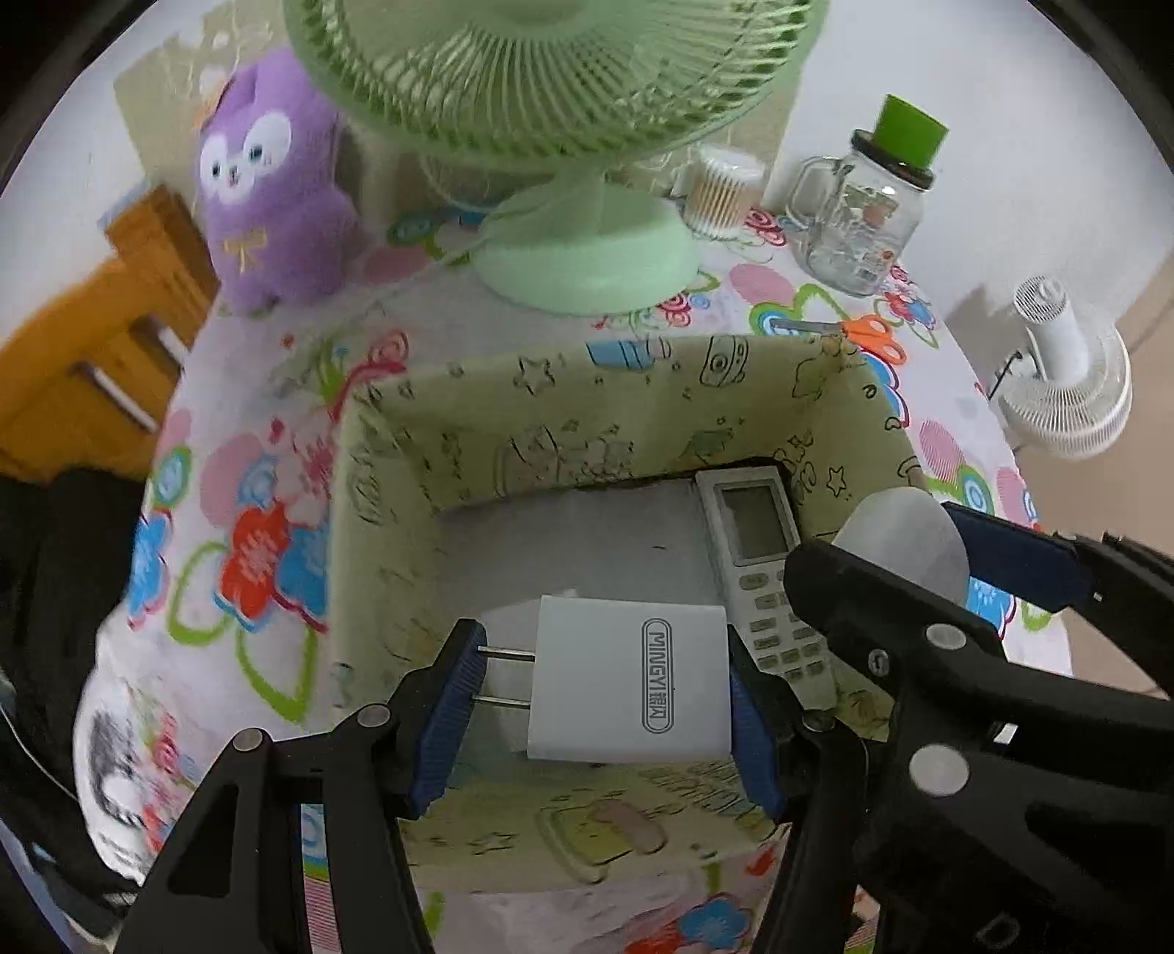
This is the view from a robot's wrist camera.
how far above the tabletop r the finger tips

I'd estimate 0.075 m.

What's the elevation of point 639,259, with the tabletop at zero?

It's 0.018 m up.

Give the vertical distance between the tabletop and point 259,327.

It's 0.000 m up.

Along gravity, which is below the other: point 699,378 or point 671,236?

Point 671,236 is lower.

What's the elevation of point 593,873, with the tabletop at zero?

Its height is 0.099 m.

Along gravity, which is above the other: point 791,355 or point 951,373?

It's point 791,355.

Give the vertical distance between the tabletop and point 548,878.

Its height is 0.098 m.

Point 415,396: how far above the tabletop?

Its height is 0.093 m.

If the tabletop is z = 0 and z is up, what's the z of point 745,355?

It's 0.097 m up.

